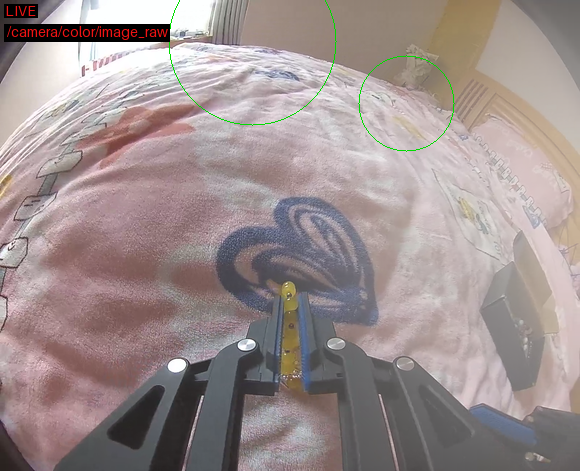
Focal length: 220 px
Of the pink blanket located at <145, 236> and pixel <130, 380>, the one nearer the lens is pixel <130, 380>.
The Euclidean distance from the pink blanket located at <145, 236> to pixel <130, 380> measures 3.8 in.
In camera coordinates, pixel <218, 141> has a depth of 8.0 in.
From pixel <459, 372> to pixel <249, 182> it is 10.3 in.
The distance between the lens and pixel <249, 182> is 7.2 in.
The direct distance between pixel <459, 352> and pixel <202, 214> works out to 10.2 in.
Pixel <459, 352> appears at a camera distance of 5.8 in.
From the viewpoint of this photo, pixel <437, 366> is 5.4 in away.
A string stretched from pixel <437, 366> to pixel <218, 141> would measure 11.7 in.
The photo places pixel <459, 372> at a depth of 5.4 in.
